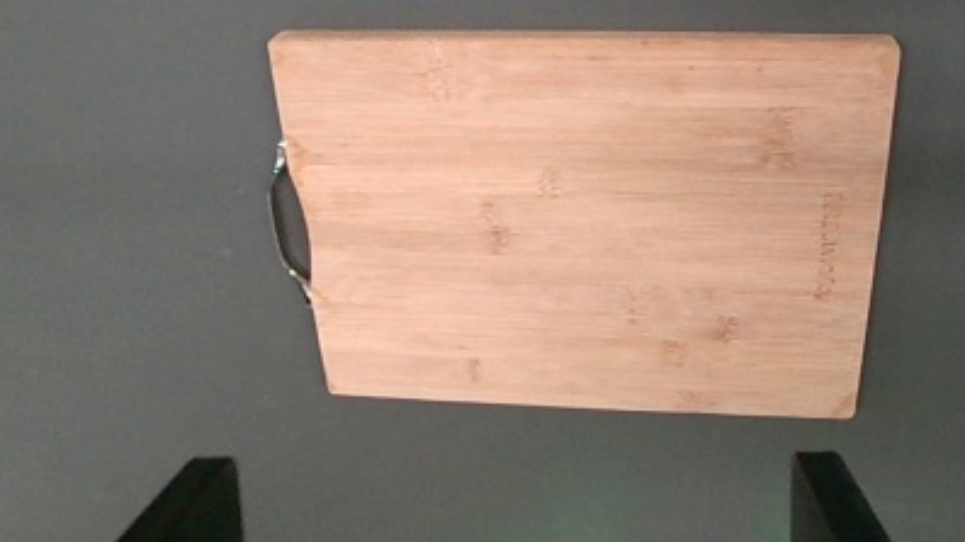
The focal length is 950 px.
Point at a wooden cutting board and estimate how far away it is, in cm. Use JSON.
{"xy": [557, 219], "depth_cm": 53.3}
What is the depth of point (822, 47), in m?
0.477
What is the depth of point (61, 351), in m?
0.623
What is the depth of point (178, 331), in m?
0.607
